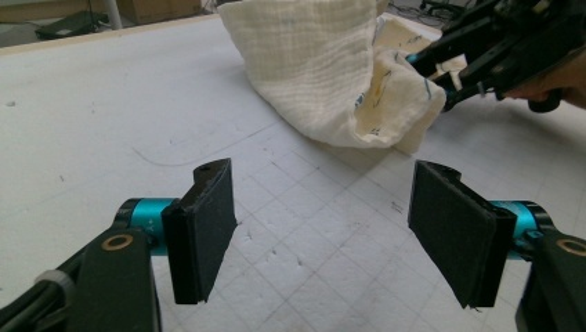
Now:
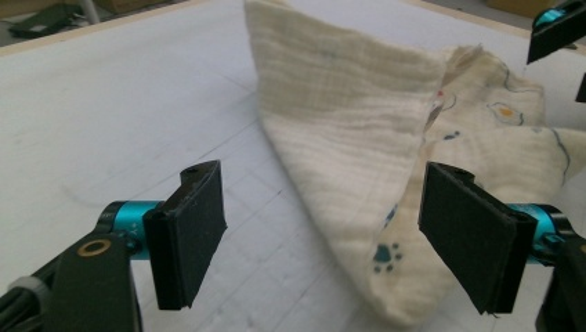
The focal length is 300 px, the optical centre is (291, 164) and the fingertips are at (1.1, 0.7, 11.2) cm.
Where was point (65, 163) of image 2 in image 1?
[133, 132]
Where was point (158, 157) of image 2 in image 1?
[211, 133]
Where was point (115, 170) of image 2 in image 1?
[176, 140]
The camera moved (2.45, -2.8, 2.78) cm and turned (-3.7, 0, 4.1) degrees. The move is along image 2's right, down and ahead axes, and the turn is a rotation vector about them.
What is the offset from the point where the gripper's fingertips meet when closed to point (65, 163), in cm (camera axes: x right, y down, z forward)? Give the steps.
In image 1: (133, 132)
Lens distortion: small
Corrected for the turn = (133, 132) rotated by (3.7, 0, -4.1) degrees = (129, 124)
Disparity in x = 129 − 65 = 64 px
Pixels from centre = 129 − 291 = -162 px
Depth = (focal length × move right − pixels from centre × move ahead) / disparity = (300 × 2.45 − (-162) × 2.78) / 64 = (735 − (-450.36)) / 64 = 1185.36 / 64 = 18.5 cm
Right of the camera = (x − centre x) × depth / focal length = (65 − 291) × 18.5 / 300 = -13.9 cm
Down from the camera = (y − centre y) × depth / focal length = (163 − 164) × 18.5 / 300 = -0.1 cm
Offset = (right, down, depth) − fingertips = (-13.9, -0.1, 18.5) − (1.1, 0.7, 11.2) = (-15.0, -0.8, 7.3) cm
Between the fingers? no
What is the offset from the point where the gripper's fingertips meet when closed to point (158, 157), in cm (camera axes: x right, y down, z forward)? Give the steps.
In image 1: (211, 133)
Lens distortion: small
Corrected for the turn = (211, 133) rotated by (3.7, 0, -4.1) degrees = (208, 119)
Disparity in x = 208 − 158 = 50 px
Pixels from centre = 208 − 291 = -83 px
Depth = (focal length × move right − pixels from centre × move ahead) / disparity = (300 × 2.45 − (-83) × 2.78) / 50 = (735 − (-230.74)) / 50 = 965.74 / 50 = 19.3 cm
Right of the camera = (x − centre x) × depth / focal length = (158 − 291) × 19.3 / 300 = -8.6 cm
Down from the camera = (y − centre y) × depth / focal length = (157 − 164) × 19.3 / 300 = -0.5 cm
Offset = (right, down, depth) − fingertips = (-8.6, -0.5, 19.3) − (1.1, 0.7, 11.2) = (-9.7, -1.2, 8.1) cm
Between the fingers? no
